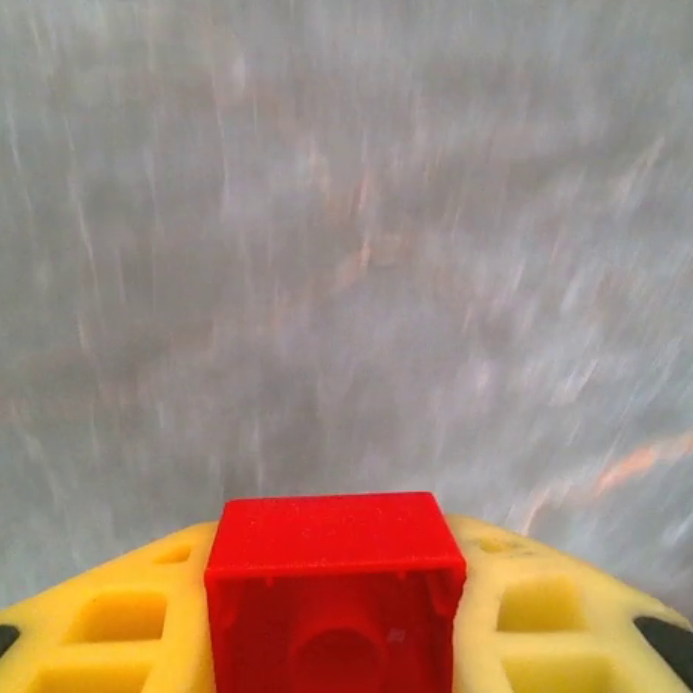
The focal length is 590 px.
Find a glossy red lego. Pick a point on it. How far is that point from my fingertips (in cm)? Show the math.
Where the fingertips would meet: at (342, 553), depth ≈ 9.4 cm
Glossy red lego: at (334, 592), depth ≈ 6.5 cm
Forward = object depth - fingertip depth = 6.5 - 9.4 = -2.9 cm
Right of the fingertips ≈ -0.1 cm
Down from the fingertips ≈ -0.6 cm
Total distance = sqrt(forward^2 + right^2 + down^2) = sqrt((-2.9)^2 + (-0.1)^2 + (-0.6)^2) = 3.0 cm
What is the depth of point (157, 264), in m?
0.17
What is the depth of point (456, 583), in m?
0.07
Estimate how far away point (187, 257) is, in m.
0.18
